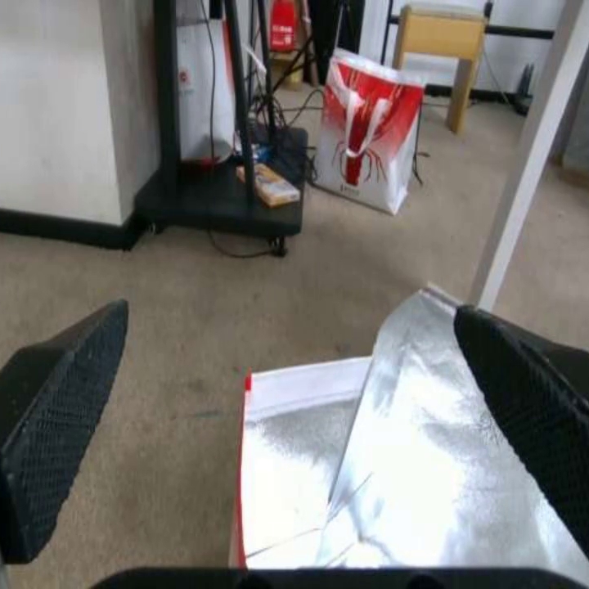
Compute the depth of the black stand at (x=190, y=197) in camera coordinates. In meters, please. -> 1.009
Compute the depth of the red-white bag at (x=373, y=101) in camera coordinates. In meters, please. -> 1.133
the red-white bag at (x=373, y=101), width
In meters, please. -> 0.278
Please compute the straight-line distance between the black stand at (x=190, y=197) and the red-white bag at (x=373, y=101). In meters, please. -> 0.568
